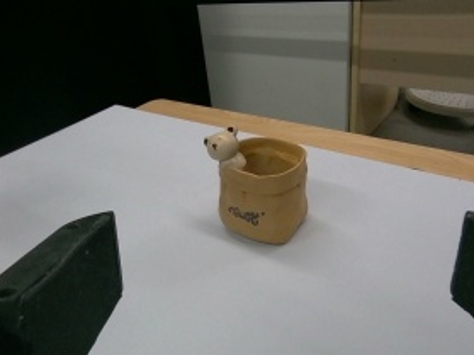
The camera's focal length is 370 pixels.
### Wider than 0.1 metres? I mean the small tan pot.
No.

